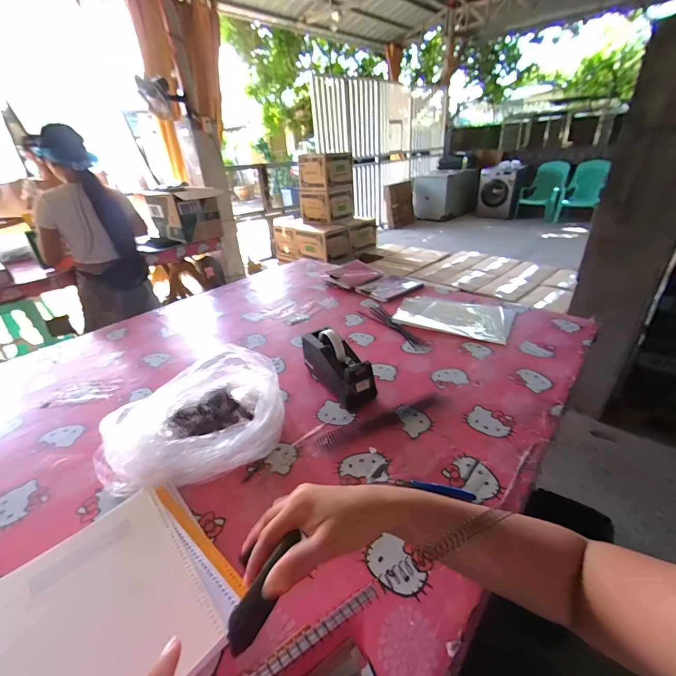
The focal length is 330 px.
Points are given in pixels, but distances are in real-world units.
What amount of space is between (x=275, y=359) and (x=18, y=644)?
0.609m

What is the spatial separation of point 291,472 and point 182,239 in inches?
74.32

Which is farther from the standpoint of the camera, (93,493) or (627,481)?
(627,481)

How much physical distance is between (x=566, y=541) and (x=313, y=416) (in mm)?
453

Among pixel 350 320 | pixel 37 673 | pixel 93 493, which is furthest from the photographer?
pixel 350 320

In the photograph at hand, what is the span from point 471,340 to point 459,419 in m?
0.308

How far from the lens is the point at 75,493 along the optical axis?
1.805ft

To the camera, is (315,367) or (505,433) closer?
(505,433)

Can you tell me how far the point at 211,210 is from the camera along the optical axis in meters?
2.092

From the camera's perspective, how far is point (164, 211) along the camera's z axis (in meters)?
2.094

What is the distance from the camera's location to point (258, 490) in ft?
1.762

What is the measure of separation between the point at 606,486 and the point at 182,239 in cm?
251.7

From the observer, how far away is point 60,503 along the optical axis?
0.536 m

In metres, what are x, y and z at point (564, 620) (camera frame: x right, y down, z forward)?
(0.204, 0.254, 0.300)

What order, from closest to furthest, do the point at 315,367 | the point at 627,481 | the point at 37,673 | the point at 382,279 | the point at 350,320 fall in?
the point at 37,673 < the point at 315,367 < the point at 350,320 < the point at 382,279 < the point at 627,481

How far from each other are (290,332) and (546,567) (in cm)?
80.5

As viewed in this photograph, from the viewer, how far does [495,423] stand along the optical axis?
24.89 inches

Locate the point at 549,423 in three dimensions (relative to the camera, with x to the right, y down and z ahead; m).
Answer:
(0.394, 0.159, 0.622)

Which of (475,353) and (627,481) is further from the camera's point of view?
(627,481)

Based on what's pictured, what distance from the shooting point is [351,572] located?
1.406 feet

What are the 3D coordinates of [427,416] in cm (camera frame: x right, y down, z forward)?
(17.7, 15.5, 65.6)

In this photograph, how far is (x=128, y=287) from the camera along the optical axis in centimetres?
169.3

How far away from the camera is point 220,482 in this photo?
553 mm
